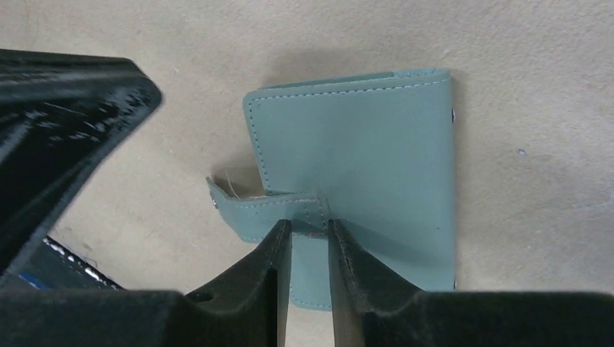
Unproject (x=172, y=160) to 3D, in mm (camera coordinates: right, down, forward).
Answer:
(-74, -7, 202)

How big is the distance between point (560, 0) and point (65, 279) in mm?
363

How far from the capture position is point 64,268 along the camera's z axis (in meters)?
0.293

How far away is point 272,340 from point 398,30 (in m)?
0.110

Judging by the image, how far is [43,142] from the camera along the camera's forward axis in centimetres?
9.9

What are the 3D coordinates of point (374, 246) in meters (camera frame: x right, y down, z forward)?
(0.027, 0.030, 0.147)

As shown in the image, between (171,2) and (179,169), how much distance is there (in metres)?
0.083

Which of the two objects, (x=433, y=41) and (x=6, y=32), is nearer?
(x=433, y=41)

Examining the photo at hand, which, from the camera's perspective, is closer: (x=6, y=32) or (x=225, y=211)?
(x=225, y=211)

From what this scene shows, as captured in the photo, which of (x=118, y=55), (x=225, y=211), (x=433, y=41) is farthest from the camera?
(x=118, y=55)

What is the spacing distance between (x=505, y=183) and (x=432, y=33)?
61 millimetres

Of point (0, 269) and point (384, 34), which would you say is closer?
point (0, 269)

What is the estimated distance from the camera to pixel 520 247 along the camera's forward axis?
143mm

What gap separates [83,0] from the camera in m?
0.184

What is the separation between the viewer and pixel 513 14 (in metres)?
0.117

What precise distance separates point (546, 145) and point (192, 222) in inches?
7.04

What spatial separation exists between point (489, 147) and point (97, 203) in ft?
0.779

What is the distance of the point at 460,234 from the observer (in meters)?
0.151

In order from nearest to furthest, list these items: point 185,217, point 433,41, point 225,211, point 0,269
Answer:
point 0,269 < point 433,41 < point 225,211 < point 185,217

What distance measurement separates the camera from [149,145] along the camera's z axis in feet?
0.671

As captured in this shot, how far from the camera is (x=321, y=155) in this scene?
0.458ft

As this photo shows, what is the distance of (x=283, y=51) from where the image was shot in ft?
0.500

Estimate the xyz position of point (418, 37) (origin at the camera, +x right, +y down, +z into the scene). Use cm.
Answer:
(3.9, -4.8, 13.0)
